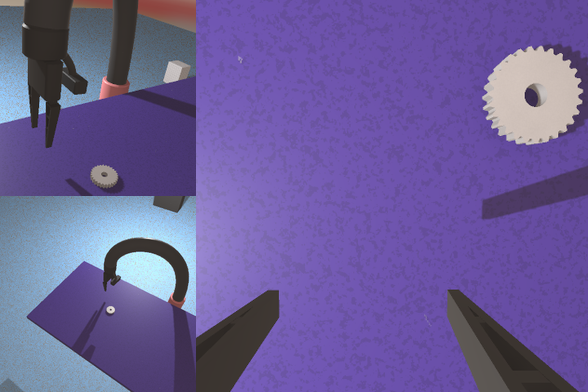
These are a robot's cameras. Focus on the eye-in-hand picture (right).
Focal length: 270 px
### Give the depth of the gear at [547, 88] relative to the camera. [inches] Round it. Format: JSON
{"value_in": 6}

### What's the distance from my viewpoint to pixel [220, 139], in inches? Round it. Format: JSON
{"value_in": 6}

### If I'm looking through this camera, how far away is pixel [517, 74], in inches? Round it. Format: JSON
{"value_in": 6}

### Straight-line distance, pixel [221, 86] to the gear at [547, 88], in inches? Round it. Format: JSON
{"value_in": 7}

